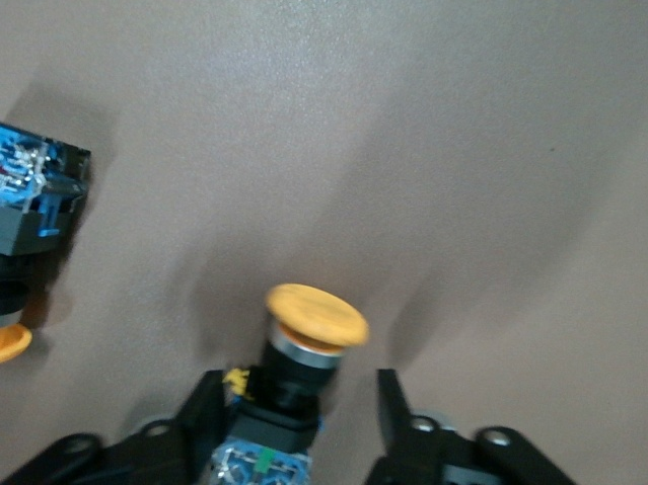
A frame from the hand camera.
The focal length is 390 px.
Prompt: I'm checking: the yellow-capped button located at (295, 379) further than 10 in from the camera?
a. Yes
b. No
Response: b. No

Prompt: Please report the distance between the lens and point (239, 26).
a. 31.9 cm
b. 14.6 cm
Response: b. 14.6 cm

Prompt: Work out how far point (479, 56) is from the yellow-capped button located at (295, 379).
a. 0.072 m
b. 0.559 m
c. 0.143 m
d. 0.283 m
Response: c. 0.143 m

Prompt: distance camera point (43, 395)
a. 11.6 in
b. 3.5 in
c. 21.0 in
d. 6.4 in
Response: d. 6.4 in

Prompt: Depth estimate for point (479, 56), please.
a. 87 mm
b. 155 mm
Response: b. 155 mm

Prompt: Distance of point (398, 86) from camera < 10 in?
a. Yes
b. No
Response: a. Yes

